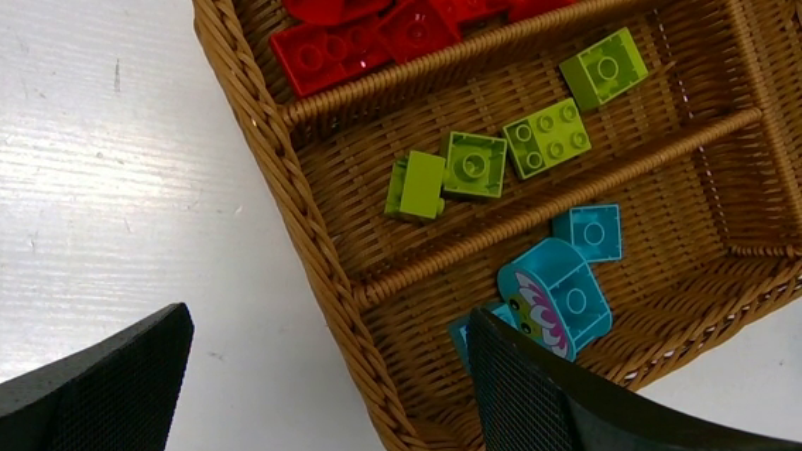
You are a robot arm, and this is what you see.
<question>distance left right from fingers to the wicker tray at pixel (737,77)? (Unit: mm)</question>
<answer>Right: 222 mm</answer>
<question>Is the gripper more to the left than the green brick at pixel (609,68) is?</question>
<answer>Yep</answer>
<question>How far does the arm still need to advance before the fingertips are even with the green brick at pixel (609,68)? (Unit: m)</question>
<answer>0.201 m</answer>
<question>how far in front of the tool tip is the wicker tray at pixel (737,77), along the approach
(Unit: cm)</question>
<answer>19.2 cm</answer>
